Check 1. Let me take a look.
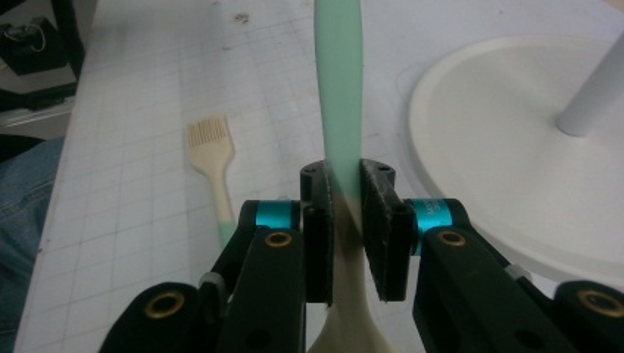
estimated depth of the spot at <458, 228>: 2.8 in
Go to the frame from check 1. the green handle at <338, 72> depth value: 3.7 in
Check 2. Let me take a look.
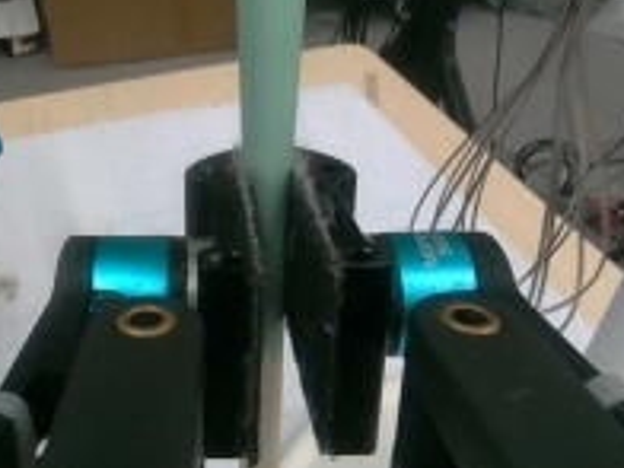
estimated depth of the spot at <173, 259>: 3.2 in
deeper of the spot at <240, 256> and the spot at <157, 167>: the spot at <157, 167>
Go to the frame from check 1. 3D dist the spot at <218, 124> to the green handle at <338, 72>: 6.8 in
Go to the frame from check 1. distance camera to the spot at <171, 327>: 2.0 in
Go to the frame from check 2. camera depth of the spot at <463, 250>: 3.5 in
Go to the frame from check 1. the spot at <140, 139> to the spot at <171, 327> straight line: 9.5 in
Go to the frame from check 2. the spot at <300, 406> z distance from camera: 15.4 in
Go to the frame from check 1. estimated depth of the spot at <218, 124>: 9.8 in
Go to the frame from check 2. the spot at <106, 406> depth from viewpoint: 2.2 in
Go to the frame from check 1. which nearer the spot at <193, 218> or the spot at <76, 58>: the spot at <193, 218>
